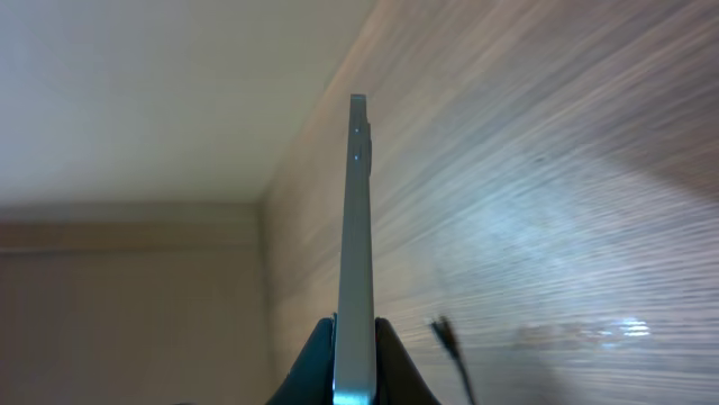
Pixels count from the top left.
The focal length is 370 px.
depth of the spot at (643, 324) = 19.3 cm
the spot at (579, 115) depth (from camera) = 22.3 cm
the spot at (328, 154) depth estimate = 55.7 cm
estimated depth of the spot at (335, 126) = 53.6 cm
how much farther the spot at (121, 69) is than the spot at (661, 224) = 26.7 cm
lens-to-spot at (322, 367) distance = 6.7 cm
straight-line distance the spot at (335, 126) to the spot at (643, 324) = 42.7 cm
